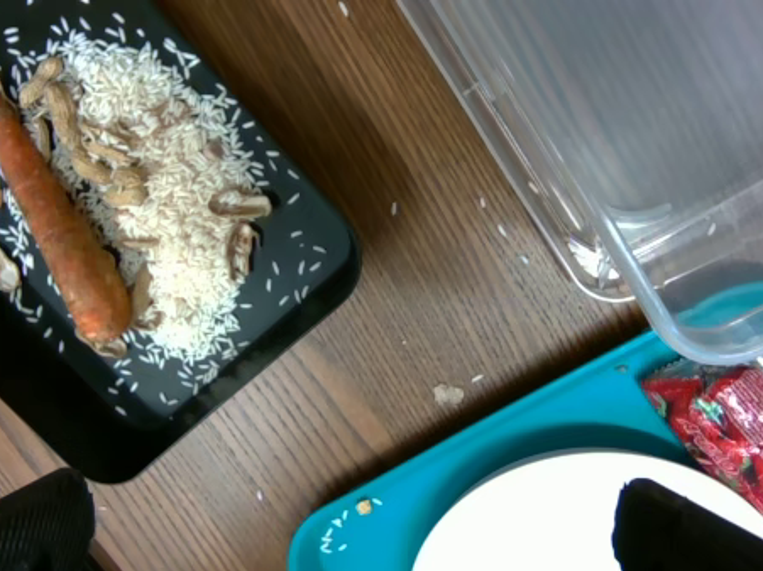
1. With the black tray at <107, 429> as the fixed target, is the carrot moved down or up in the image?
down
2. Across the image, toward the carrot, which way does the red shiny wrapper need to go? Left or right?
left
3. Would moving the gripper left take it away from the black tray at <107, 429>?
no
4. I need the image direction: is the carrot up or down from the red shiny wrapper in this shot?
up
